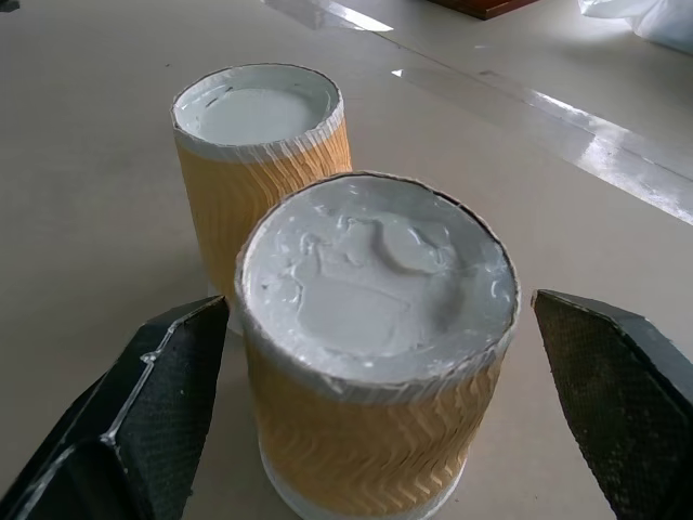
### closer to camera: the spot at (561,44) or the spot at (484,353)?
spot at (484,353)

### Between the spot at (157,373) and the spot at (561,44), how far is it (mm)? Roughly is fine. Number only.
382

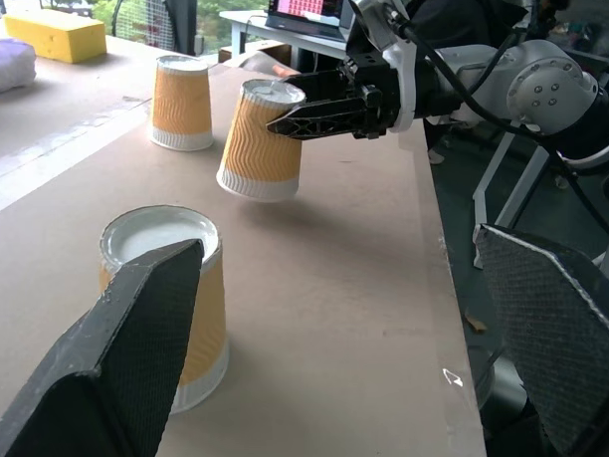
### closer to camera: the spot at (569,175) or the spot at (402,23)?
spot at (402,23)

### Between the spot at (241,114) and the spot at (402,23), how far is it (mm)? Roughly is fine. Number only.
139

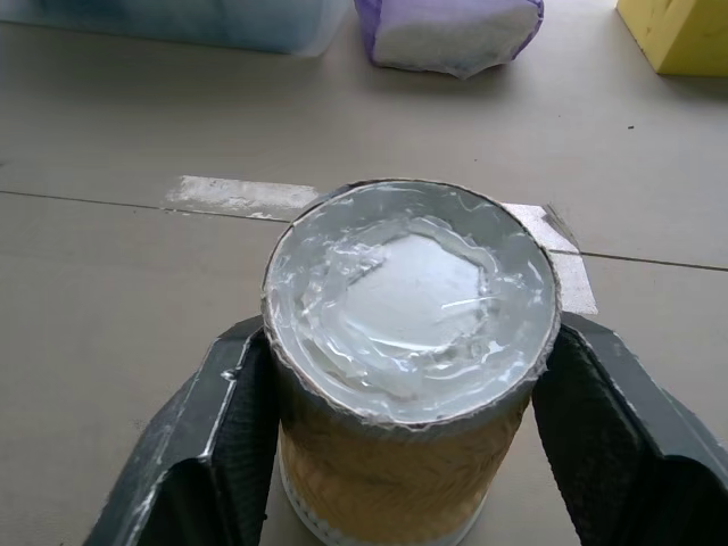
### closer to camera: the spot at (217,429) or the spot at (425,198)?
spot at (217,429)

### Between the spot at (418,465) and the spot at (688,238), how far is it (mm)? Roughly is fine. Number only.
178

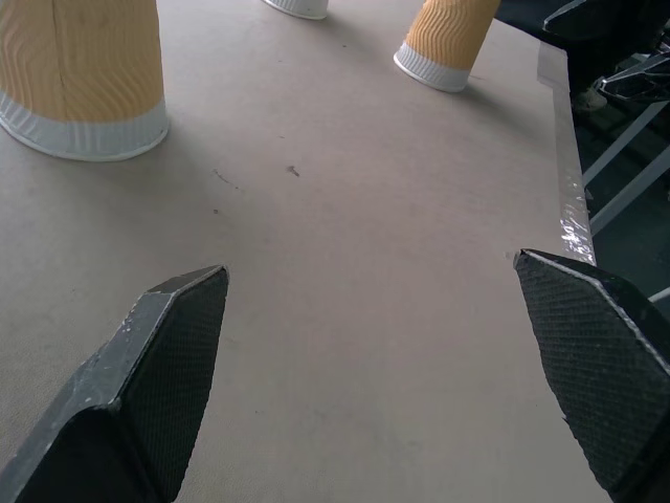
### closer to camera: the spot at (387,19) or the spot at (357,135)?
spot at (357,135)

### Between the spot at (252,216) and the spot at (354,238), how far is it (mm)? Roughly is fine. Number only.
48

